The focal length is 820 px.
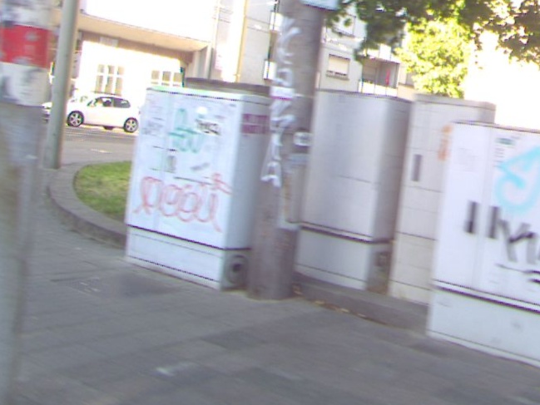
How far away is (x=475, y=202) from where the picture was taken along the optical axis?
203 inches

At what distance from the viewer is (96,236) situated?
322 inches

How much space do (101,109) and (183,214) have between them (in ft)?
102

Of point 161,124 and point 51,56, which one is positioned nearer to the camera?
point 51,56

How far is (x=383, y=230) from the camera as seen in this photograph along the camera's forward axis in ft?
20.7

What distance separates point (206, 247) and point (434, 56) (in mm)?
30223

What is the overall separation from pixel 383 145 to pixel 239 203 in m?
1.15

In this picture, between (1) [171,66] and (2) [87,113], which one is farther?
(1) [171,66]

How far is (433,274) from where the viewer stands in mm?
5860

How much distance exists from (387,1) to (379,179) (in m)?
3.47

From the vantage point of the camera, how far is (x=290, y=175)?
6.01m

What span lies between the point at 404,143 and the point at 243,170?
1.23 metres

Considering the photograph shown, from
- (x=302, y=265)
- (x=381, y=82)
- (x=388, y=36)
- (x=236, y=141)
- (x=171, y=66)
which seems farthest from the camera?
(x=381, y=82)

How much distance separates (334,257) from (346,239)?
0.18m

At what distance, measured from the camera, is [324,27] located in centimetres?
601

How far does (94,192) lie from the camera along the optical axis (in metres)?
11.3

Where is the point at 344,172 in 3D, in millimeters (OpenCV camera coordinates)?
(575, -220, 6398)

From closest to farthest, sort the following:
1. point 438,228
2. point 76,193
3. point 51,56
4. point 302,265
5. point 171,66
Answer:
point 51,56
point 438,228
point 302,265
point 76,193
point 171,66

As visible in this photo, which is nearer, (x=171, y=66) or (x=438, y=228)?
(x=438, y=228)

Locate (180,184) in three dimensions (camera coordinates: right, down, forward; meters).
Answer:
(-0.65, -0.14, 6.67)

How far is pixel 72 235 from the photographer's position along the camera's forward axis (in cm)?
846

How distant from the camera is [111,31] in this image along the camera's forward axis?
43501 millimetres

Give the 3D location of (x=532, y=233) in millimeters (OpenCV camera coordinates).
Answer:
(1597, 192, 4879)
